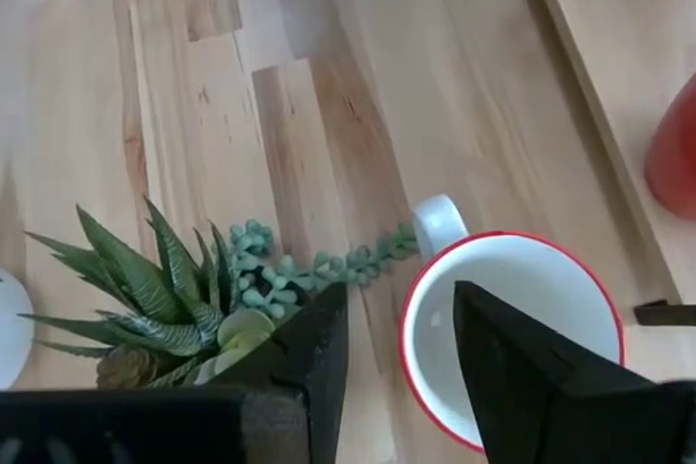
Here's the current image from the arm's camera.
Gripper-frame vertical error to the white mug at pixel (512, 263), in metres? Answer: Down by 0.023m.
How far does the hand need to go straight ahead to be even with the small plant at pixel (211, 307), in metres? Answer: 0.074m.
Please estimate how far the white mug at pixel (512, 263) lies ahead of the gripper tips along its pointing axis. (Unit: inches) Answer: 2.7in.
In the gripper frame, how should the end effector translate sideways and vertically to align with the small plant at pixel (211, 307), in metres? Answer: Left by 0.080m, then down by 0.047m.
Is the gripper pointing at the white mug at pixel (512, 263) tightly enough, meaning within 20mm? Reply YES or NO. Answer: NO.
